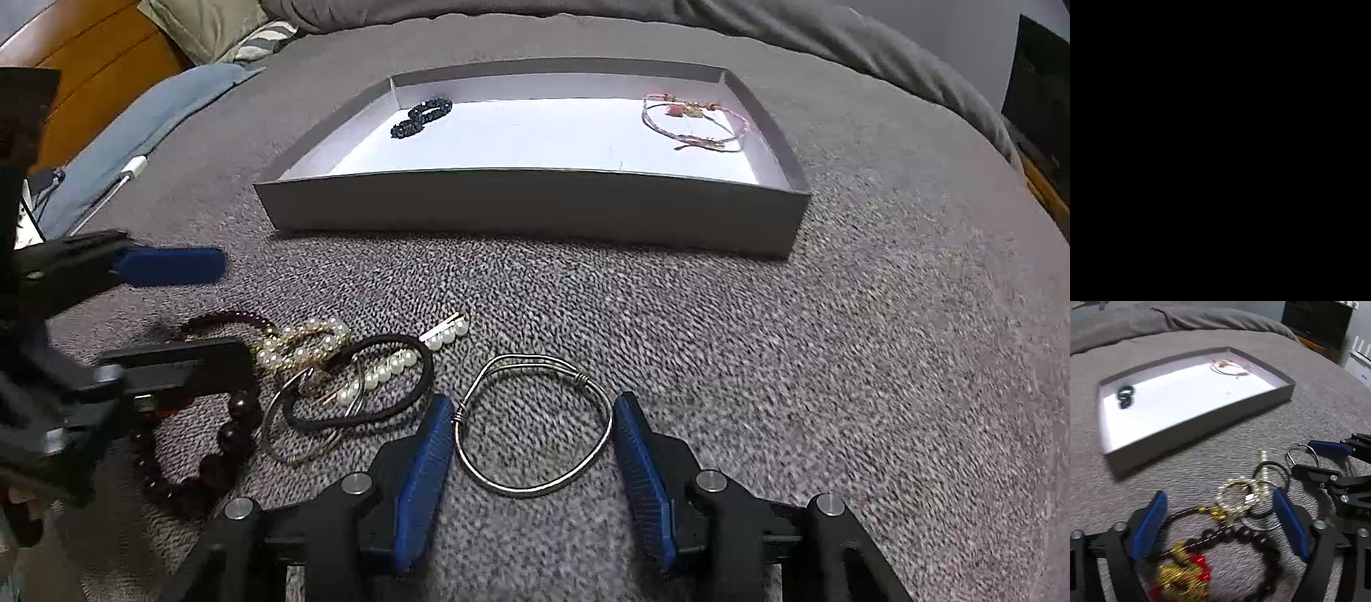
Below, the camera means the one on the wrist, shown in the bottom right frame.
Can you tell how far the point at (1115, 412) is from the camera? [centimetres] Tell me briefly.
The distance from the camera to the point at (1115, 412) is 21.3 centimeters.
Is the dark screen near (1316, 323) located more distant from the camera compared to the point at (1241, 378)?
yes
I'd like the distance from the camera to the point at (1319, 410). [centimetres] Tell me briefly.
From where the picture was taken, the point at (1319, 410) is about 25.9 centimeters away.
What margin of depth does the point at (1304, 399) have over the point at (1290, 447)? [centimetres] Tell me briefly.
The range offset of the point at (1304, 399) beyond the point at (1290, 447) is 8.3 centimeters.
The point at (1319, 410) is how far from the dark screen near (1316, 323)? [centimetres] Tell me briefly.
The straight-line distance between the dark screen near (1316, 323) and the point at (1319, 410) is 145.0 centimeters.
